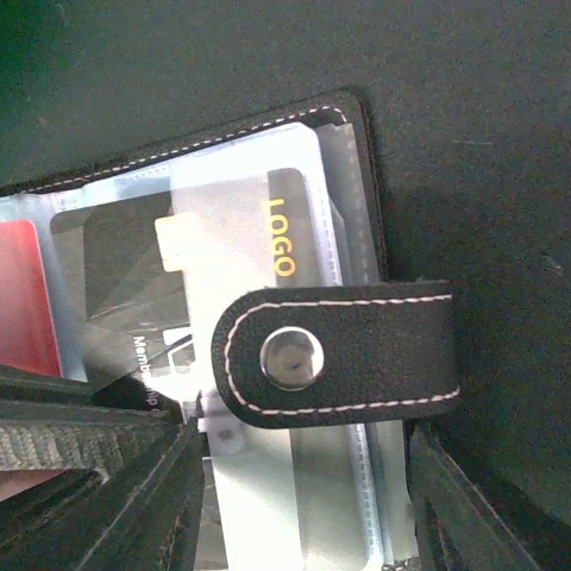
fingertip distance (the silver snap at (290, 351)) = 3.0 centimetres
